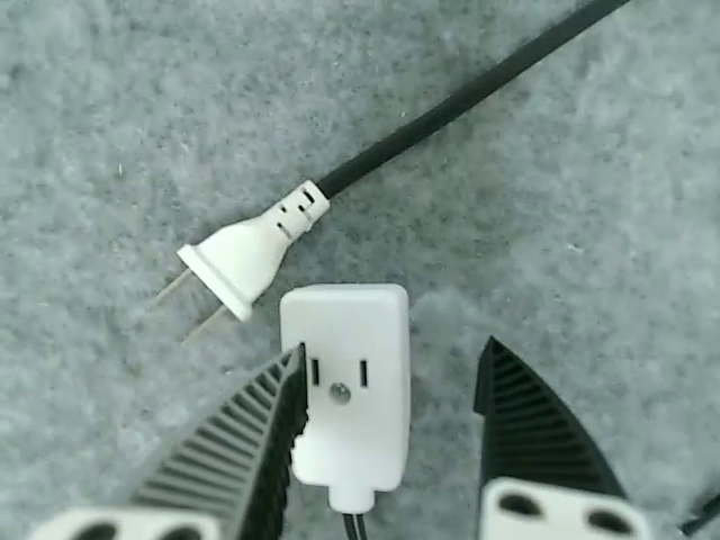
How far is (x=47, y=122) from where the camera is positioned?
12.7 centimetres

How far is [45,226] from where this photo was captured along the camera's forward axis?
129 mm

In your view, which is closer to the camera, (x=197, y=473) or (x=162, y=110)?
(x=197, y=473)

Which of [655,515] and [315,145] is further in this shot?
[655,515]

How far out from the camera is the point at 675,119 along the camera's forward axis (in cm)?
14.5

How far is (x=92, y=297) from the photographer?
0.13 m

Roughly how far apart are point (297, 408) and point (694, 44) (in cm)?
14.8

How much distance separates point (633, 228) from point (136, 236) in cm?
13.7

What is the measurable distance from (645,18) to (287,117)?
0.340ft

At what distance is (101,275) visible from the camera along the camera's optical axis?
13.2cm

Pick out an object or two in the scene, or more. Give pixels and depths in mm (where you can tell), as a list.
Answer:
- outlet socket (342, 326)
- loose plug (243, 252): 124 mm

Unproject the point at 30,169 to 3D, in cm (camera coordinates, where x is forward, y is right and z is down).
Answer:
(12.8, -8.2, -2.5)

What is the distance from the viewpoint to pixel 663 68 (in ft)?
0.47

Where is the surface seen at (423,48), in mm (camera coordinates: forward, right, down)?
(136, 18, -59)

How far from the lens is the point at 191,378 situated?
0.448 feet

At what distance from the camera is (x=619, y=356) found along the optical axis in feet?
0.49

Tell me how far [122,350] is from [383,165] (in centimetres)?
8.5

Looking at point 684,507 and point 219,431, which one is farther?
point 684,507
